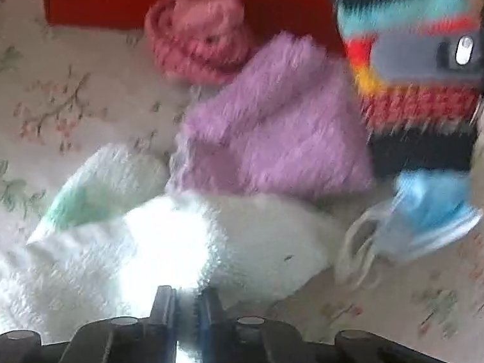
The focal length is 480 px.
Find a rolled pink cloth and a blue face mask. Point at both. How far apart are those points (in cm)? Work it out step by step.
Rolled pink cloth: at (198, 36), depth ~ 23.6 cm
Blue face mask: at (428, 211), depth ~ 24.8 cm
Difference across the image ~ 15.9 cm
Depth difference = 24.8 - 23.6 = 1.2 cm
Distance = sqrt(difference across the image**2 + depth difference**2) = sqrt(15.9**2 + 1.2**2) = 15.9 cm
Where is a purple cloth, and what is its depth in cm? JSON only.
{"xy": [268, 122], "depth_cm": 23.8}
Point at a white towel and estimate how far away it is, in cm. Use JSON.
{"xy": [166, 262], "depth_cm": 16.5}
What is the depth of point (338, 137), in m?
0.232
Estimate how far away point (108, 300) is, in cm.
15.9
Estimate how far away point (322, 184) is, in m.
0.227
